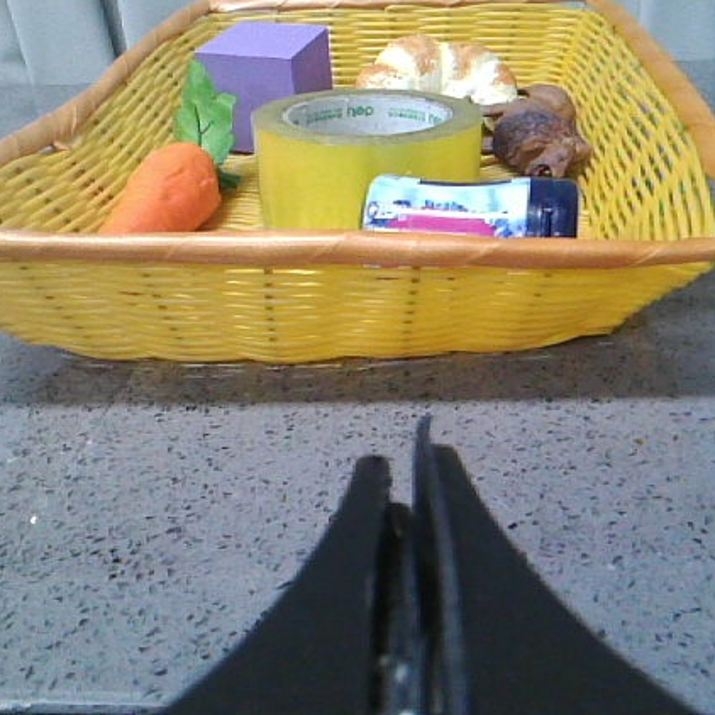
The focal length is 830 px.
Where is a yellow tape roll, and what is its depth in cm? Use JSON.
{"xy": [368, 156], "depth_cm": 35.5}
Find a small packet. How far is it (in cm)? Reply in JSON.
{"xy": [468, 207], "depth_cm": 30.0}
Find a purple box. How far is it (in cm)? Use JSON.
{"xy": [265, 70], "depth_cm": 46.7}
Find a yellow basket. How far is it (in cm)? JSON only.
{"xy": [331, 293], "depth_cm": 26.1}
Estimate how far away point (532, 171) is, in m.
0.43
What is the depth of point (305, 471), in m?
0.25
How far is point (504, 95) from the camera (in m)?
0.48
